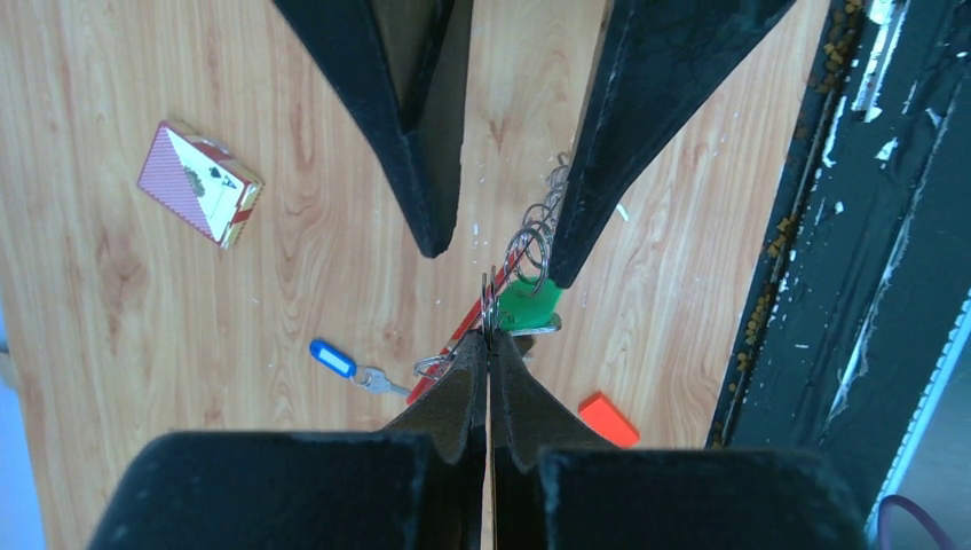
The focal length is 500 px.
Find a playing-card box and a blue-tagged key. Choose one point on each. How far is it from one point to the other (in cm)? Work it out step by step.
Playing-card box: at (194, 178), depth ≈ 40.5 cm
Blue-tagged key: at (325, 352), depth ≈ 44.2 cm
Offset in the image plane ≈ 17.7 cm
Depth offset = 44.2 - 40.5 = 3.7 cm
Distance = sqrt(offset in the image plane^2 + depth offset^2) = sqrt(17.7^2 + 3.7^2) = 18.1 cm
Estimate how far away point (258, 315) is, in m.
0.456
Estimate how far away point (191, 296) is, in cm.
46.4
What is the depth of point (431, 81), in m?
0.086
